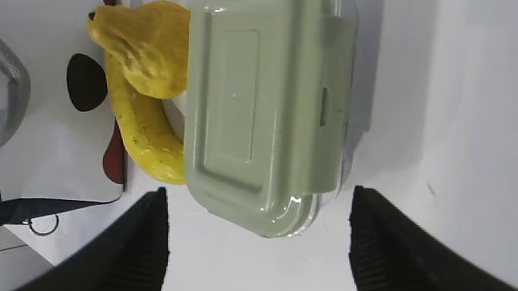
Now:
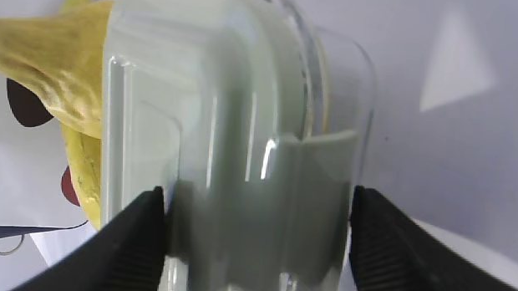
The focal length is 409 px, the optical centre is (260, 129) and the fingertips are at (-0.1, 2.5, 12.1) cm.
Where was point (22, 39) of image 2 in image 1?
[119, 18]
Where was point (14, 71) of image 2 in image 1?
[111, 41]
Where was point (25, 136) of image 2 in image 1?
[78, 119]
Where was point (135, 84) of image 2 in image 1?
[221, 22]
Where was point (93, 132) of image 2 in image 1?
[157, 90]
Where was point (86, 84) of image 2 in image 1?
[158, 52]
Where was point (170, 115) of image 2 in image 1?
[250, 29]
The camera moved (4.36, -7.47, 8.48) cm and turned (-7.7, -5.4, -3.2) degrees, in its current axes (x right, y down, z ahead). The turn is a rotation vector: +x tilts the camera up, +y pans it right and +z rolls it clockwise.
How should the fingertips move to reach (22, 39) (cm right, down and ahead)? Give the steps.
Match in image 1: (119, 18)
Lens distortion: small
With the camera's turn undone = (119, 18) rotated by (7.7, 5.4, 3.2) degrees = (163, -47)
Parallax in x = 163 - 22 = 141 px
Pixels from centre = 163 - 260 = -97 px
Depth = (focal length * move right - pixels from centre * move ahead) / parallax = (409 * 4.36 - (-97) * 8.48) / 141 = (1783.24 - (-822.56)) / 141 = 2605.8 / 141 = 18.5 cm
Right of the camera = (x - centre x) * depth / focal length = (22 - 260) * 18.5 / 409 = -10.8 cm
Down from the camera = (y - centre y) * depth / focal length = (39 - 129) * 18.5 / 409 = -4.1 cm
From the fingertips = (right, down, depth) - fingertips = (-10.8, -4.1, 18.5) - (-0.1, 2.5, 12.1) = (-10.7, -6.6, 6.4) cm
Between the fingers? no
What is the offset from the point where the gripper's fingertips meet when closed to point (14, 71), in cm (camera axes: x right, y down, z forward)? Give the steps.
Match in image 1: (111, 41)
Lens distortion: small
With the camera's turn undone = (111, 41) rotated by (7.7, 5.4, 3.2) degrees = (155, -22)
Parallax in x = 155 - 14 = 141 px
Pixels from centre = 155 - 260 = -105 px
Depth = (focal length * move right - pixels from centre * move ahead) / parallax = (409 * 4.36 - (-105) * 8.48) / 141 = (1783.24 - (-890.4)) / 141 = 2673.64 / 141 = 19.0 cm
Right of the camera = (x - centre x) * depth / focal length = (14 - 260) * 19.0 / 409 = -11.4 cm
Down from the camera = (y - centre y) * depth / focal length = (71 - 129) * 19.0 / 409 = -2.7 cm
From the fingertips = (right, down, depth) - fingertips = (-11.4, -2.7, 19.0) - (-0.1, 2.5, 12.1) = (-11.3, -5.2, 6.9) cm
Between the fingers? no
